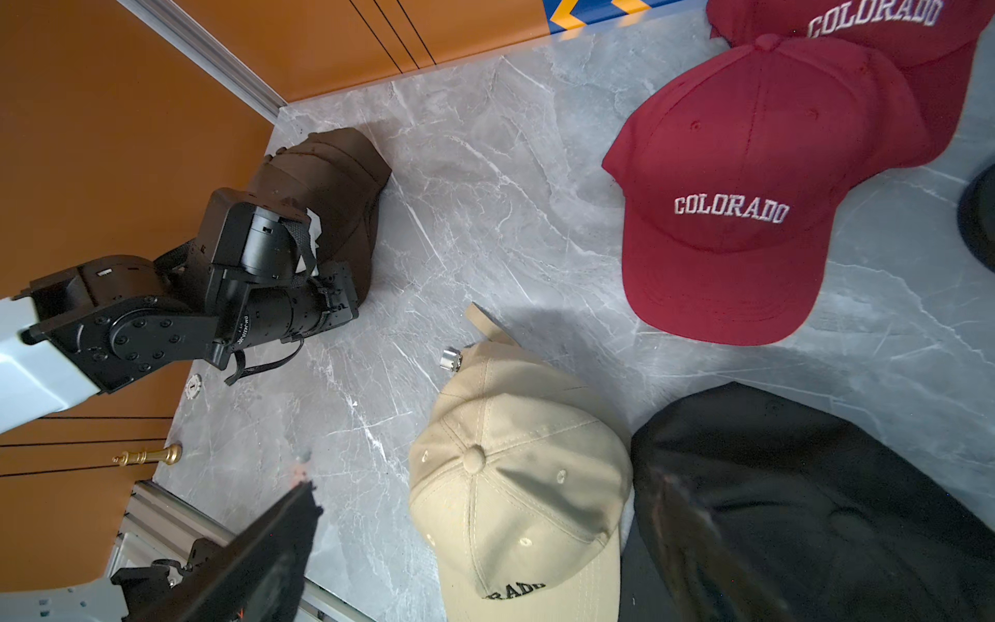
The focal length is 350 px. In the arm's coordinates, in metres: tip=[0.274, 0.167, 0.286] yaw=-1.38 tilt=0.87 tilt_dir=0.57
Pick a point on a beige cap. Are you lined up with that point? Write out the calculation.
Beige cap: at (520, 456)
Going straight down, the gripper lands at: (587, 459)
Gap right in the picture ~ -0.039 m
Gap up in the picture ~ 0.002 m
Picture right, in the arm's axes = (cos(yaw), sin(yaw)) = (cos(-1.38), sin(-1.38)) = (0.190, -0.982)
Picture up, in the arm's axes = (-sin(yaw), cos(yaw)) = (0.982, 0.190)
Move = gap right * picture right + gap up * picture up = -0.039 * (0.190, -0.982) + 0.002 * (0.982, 0.190) = (-0.005, 0.039) m
Target = tip + move = (0.274, 0.167) + (-0.005, 0.039) = (0.269, 0.206) m
Distance to move = sqrt((-0.005)**2 + 0.039**2) = 0.039 m
Lined up (within 0.02 m)? 0.039 >= 0.02, so no
